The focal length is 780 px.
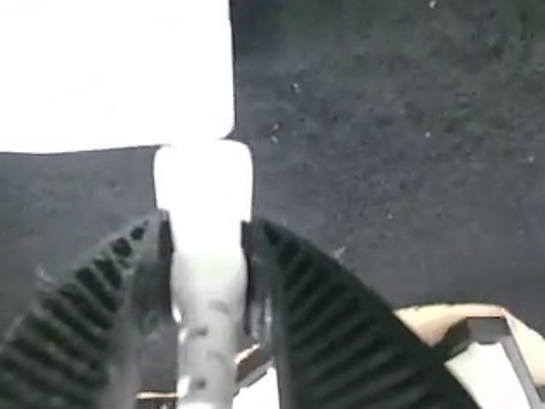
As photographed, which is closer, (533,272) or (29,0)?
(29,0)

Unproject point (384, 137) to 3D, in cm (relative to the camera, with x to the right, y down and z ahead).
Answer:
(2.4, -1.5, 16.9)

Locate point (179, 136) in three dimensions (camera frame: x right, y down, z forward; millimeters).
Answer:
(-16, -12, 136)

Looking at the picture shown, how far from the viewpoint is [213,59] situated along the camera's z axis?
0.416 feet

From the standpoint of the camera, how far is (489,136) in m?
0.171

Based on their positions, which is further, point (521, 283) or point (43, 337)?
point (521, 283)

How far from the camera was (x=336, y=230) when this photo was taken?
19.5cm

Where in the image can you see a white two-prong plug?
(201, 189)

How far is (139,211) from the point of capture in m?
0.183

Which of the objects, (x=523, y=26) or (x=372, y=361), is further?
(x=523, y=26)

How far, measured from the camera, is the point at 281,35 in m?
0.143

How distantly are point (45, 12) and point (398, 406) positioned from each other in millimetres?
79

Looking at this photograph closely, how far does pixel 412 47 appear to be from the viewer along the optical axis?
149mm

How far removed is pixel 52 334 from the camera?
0.100 meters

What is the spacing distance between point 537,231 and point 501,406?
2.77 inches

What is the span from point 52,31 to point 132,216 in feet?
0.228

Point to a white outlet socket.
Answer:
[81,50]

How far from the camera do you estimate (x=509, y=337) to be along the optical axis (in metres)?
0.249

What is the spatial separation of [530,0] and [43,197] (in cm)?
11.1
